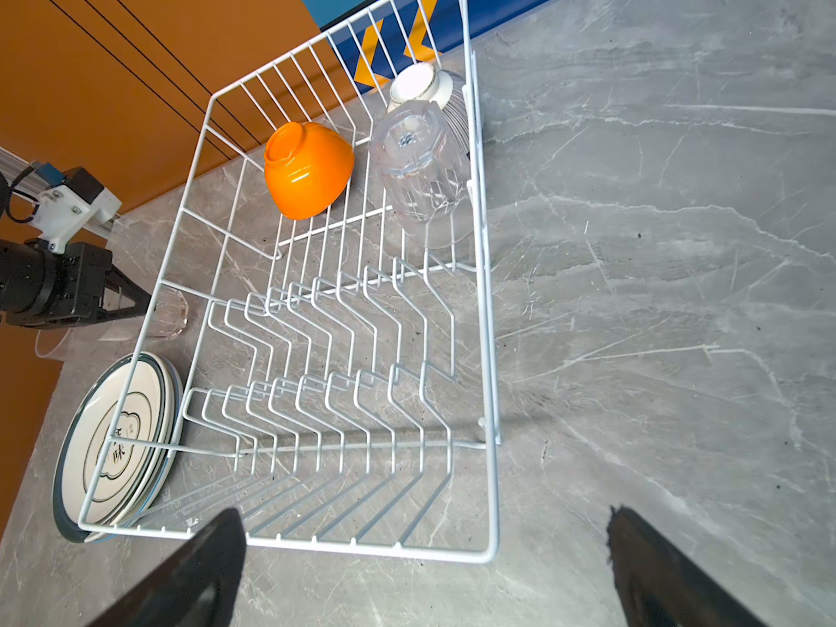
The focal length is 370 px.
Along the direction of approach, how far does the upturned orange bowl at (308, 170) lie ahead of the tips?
14.6in
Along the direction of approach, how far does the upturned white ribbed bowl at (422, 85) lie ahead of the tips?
13.3in
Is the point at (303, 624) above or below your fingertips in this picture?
below
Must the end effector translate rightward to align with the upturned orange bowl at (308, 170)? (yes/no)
no
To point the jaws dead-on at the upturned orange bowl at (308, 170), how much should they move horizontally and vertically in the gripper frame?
4.9in to the left, 1.6in up
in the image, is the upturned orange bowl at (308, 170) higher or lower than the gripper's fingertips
higher
